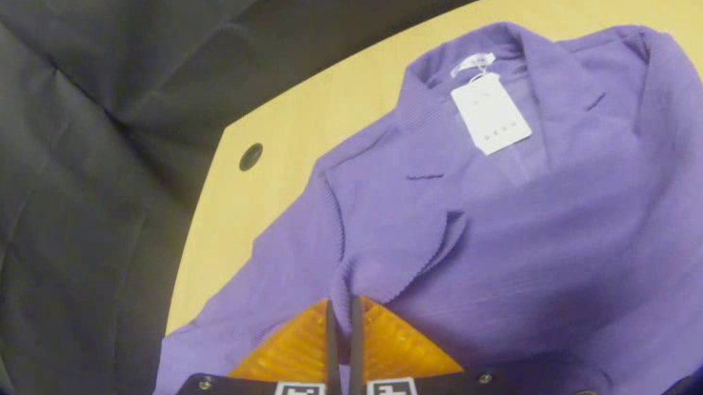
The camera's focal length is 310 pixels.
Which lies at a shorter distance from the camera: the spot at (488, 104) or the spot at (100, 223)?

Pretty sure it's the spot at (488, 104).

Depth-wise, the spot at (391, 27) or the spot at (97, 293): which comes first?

The spot at (391, 27) is closer to the camera.

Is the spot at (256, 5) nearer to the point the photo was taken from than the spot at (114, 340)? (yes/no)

Yes

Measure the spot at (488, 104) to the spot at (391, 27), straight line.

Around 262 mm.

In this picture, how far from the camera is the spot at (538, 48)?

211 mm.

